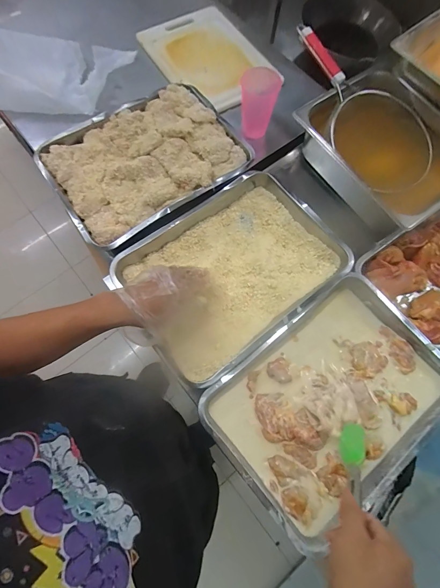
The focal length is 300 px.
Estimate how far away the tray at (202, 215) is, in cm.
57.2
